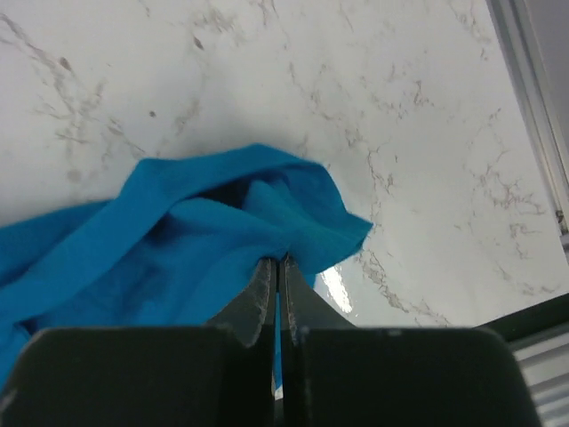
Estimate depth: the surface at column 30, row 256. Measure in centimeters. Leave out the unit.

31.8

depth from camera for the surface at column 396, row 155
Measure in centimeters. Leave out the unit.

34.1

Say the depth of the surface at column 492, row 245. Measure in centimeters. Leave out the unit.

34.9

What's the camera depth reading for the surface at column 146, row 304 (centimeters)? Leave out the unit.

32.2

